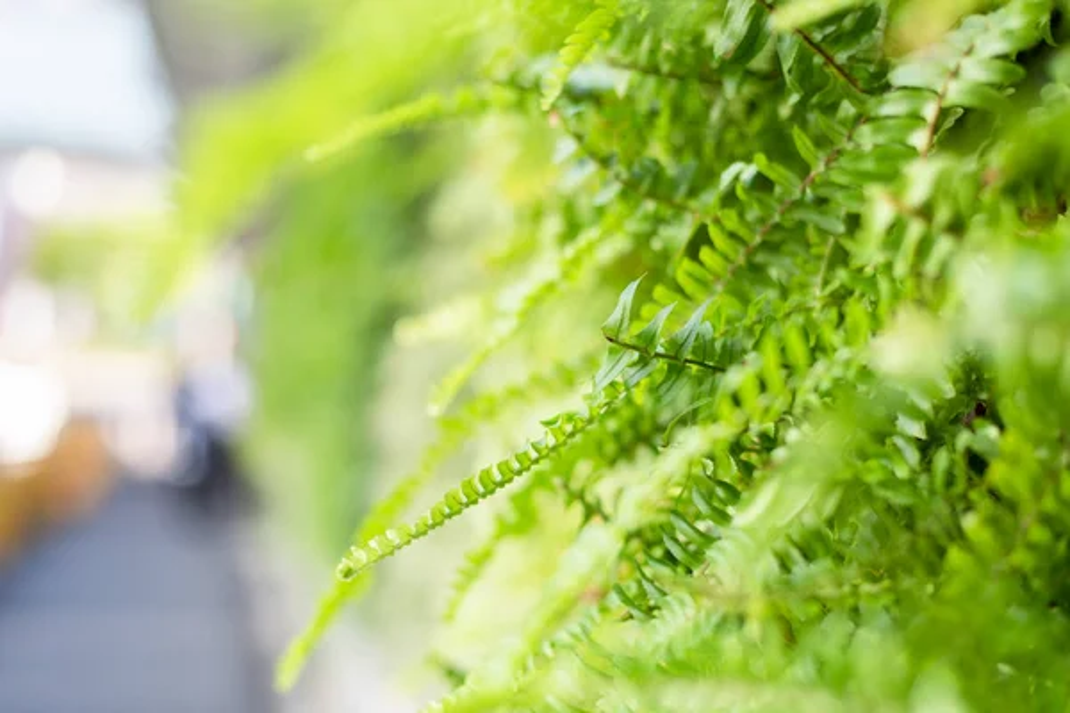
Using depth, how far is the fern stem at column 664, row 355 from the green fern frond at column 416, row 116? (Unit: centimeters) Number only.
29.2

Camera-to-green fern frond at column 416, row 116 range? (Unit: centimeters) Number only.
92.3

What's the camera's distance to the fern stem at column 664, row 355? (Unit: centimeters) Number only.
71.3

